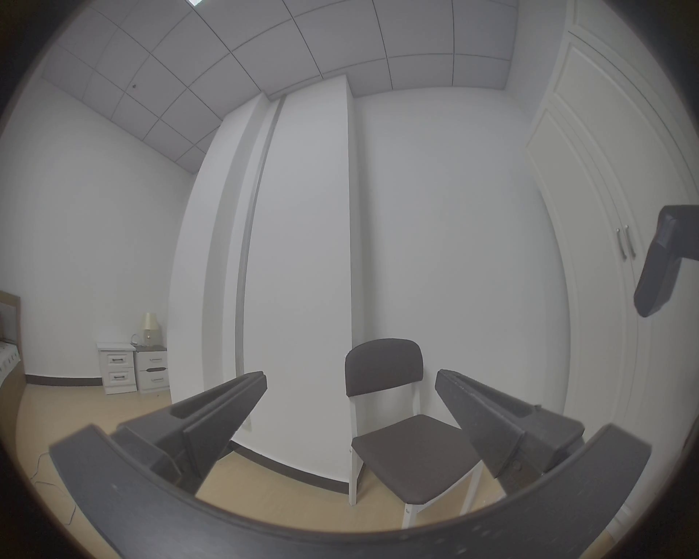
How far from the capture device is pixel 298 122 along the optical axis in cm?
114.9

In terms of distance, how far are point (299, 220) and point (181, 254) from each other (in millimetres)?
942

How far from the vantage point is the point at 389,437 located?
560 mm

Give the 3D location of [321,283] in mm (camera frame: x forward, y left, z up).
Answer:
(839, 125, -16)

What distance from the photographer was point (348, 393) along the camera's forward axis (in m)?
0.625

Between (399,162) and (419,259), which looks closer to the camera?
(419,259)

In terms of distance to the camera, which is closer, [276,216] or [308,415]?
[308,415]

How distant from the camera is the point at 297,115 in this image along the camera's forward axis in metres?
1.177

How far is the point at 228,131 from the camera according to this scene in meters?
1.229

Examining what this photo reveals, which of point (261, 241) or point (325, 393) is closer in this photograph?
point (325, 393)

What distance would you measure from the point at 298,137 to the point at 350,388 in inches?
59.66

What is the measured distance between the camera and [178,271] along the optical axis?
102.2cm

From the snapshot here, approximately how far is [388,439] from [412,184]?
1.346m

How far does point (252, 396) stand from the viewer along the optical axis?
7.8 cm

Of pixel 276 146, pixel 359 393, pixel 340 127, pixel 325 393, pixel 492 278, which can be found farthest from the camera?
pixel 276 146

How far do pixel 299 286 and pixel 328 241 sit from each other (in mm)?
251

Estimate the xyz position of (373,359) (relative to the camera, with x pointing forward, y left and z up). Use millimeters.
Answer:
(695, -94, -308)

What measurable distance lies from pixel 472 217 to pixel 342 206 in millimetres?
772

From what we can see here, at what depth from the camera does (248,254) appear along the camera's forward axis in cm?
101.3

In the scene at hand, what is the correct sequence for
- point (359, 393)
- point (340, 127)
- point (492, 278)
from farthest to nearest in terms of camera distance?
point (340, 127) > point (492, 278) > point (359, 393)

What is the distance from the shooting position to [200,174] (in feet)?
3.968

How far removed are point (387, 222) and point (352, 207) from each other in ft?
0.874

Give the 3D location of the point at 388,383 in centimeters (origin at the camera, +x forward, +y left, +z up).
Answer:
(69.0, -15.7, -41.5)
